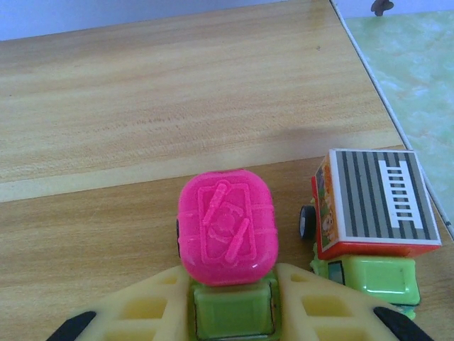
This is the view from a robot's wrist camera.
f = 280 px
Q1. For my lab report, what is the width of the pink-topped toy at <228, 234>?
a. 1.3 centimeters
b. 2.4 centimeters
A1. b. 2.4 centimeters

